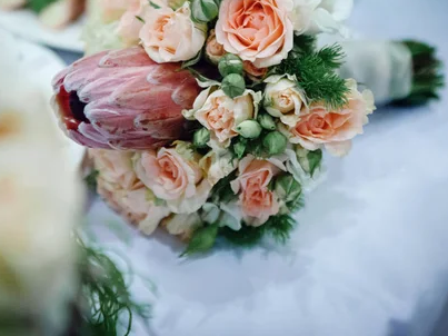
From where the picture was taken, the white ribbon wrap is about 71.7 cm away.
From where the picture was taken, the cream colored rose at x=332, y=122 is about 57.1 cm away.
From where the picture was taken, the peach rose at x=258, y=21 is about 56.0 cm away.
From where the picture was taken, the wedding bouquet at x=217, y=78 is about 59.1 cm away.
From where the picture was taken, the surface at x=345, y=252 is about 64.9 cm away.
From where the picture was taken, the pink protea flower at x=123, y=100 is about 56.5 cm away.
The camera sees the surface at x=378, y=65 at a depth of 71.4 cm.
